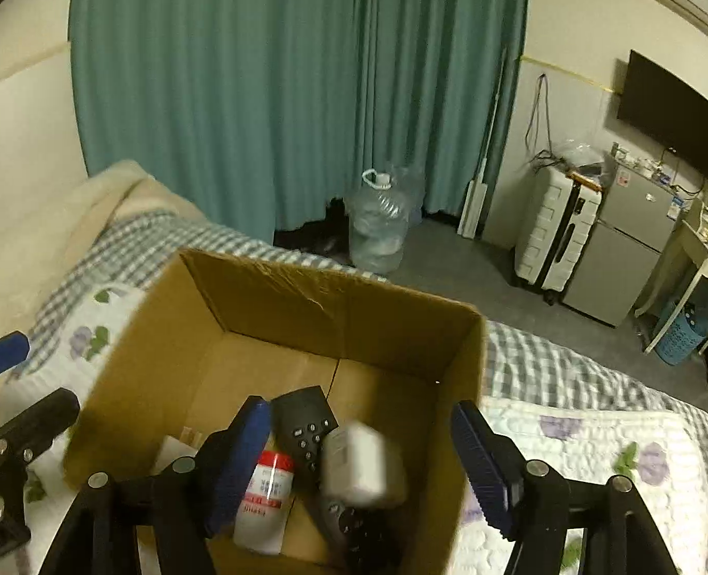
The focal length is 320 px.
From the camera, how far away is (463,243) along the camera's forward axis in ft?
6.109

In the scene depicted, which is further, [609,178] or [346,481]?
[609,178]

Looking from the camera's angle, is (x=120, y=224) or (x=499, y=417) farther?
(x=120, y=224)

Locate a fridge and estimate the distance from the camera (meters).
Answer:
[616, 250], 1.115 meters

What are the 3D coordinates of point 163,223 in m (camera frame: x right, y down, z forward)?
(-0.342, -0.123, 0.496)

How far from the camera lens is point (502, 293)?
150.8 cm

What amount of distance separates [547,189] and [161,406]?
147.5cm

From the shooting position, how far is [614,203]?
1.023m

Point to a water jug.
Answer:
[380,224]

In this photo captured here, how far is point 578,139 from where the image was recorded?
1.255 m

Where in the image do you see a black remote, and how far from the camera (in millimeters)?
[307,426], 215 millimeters

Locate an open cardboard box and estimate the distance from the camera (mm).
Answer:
(320, 302), 220 mm

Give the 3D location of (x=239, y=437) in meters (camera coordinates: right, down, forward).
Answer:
(-0.035, 0.044, 0.084)

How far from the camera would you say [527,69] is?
47.74 inches

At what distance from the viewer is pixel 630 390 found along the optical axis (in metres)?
0.247

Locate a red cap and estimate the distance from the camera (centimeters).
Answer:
(276, 460), 19.3 centimeters

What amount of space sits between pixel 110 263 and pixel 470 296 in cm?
144.4

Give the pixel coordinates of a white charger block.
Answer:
(364, 462)

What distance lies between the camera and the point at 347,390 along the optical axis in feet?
0.841

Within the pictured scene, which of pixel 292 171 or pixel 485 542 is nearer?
pixel 485 542

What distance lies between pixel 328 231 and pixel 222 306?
1.532 meters

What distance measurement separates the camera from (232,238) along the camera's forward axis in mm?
429

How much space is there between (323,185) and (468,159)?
0.880m
